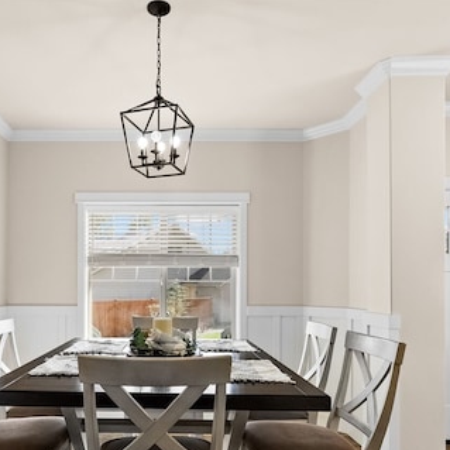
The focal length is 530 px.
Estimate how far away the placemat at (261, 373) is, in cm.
216.2
